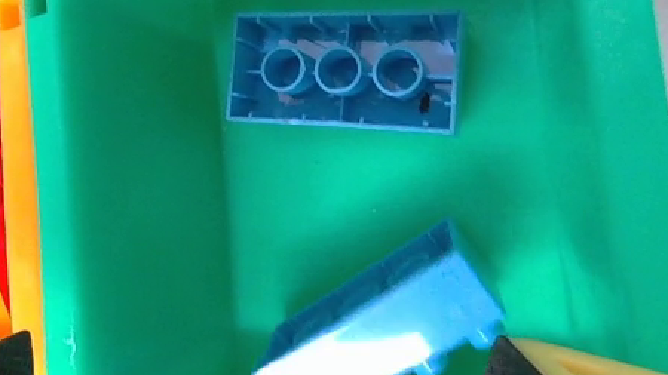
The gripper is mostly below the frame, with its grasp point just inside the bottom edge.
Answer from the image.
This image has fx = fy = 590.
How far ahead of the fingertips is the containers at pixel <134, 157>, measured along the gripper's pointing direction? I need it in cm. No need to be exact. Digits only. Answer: 7
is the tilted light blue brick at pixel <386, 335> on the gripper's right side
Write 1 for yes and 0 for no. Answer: 1
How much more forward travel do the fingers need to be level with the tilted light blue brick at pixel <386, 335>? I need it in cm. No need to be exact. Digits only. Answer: 4
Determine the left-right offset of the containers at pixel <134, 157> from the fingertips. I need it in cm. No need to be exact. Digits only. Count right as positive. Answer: -3
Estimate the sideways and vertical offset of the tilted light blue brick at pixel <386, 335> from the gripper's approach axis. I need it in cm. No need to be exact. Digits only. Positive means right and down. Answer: 3, 3
